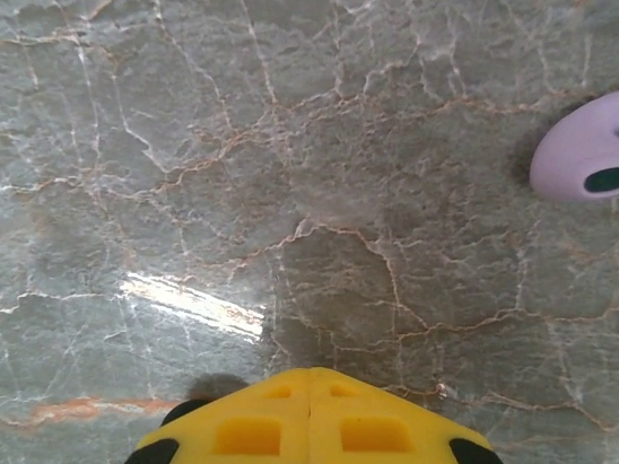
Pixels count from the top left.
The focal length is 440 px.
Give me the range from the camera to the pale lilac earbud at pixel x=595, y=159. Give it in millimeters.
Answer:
Approximately 63 millimeters
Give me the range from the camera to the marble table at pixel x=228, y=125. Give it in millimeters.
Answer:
Approximately 87 millimeters
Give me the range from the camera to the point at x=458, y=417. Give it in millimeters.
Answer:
Approximately 93 millimeters
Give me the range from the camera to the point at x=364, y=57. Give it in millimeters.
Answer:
Approximately 79 millimeters
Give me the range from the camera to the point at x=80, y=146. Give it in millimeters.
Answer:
Approximately 93 millimeters
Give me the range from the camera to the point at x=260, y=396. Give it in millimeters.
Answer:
Approximately 77 millimeters
